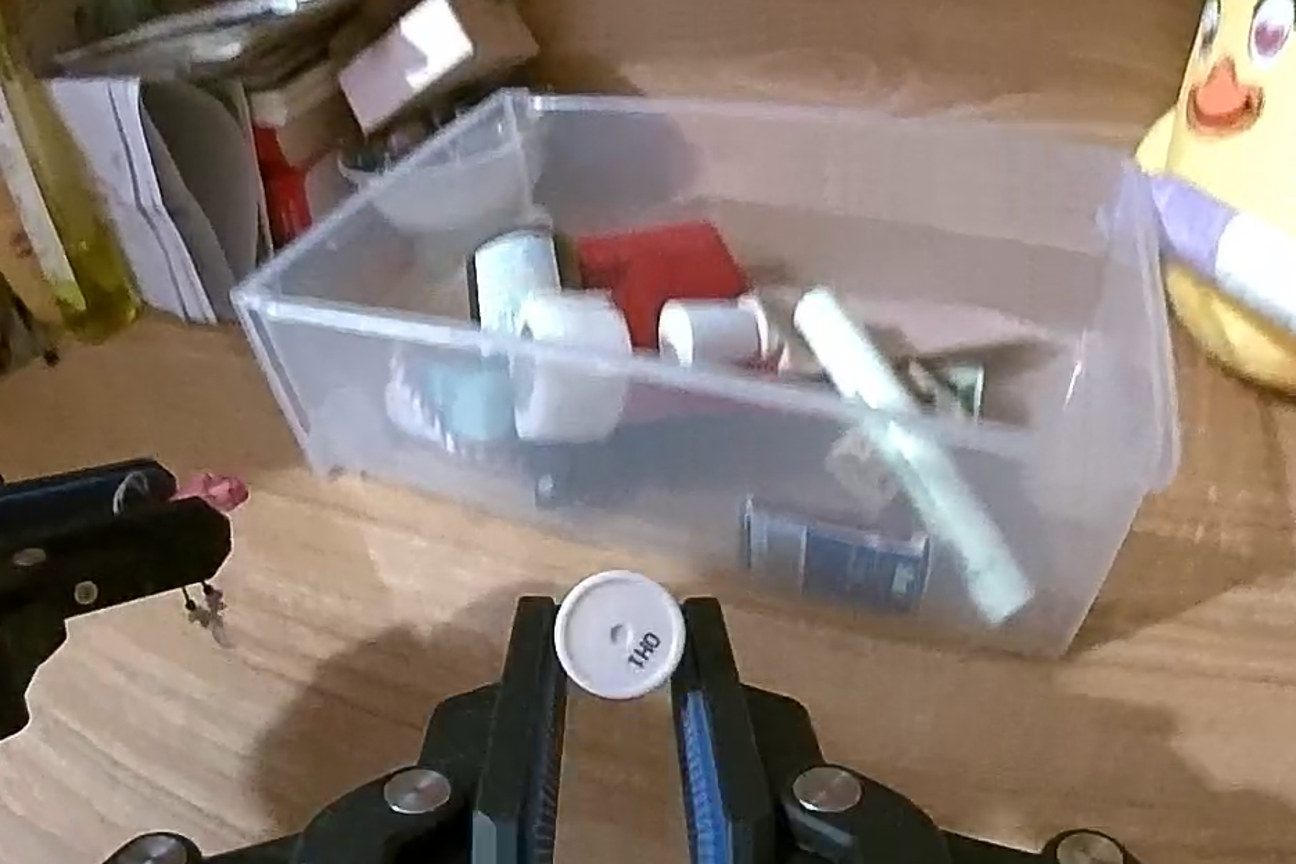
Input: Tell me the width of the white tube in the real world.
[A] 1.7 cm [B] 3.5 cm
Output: [A] 1.7 cm
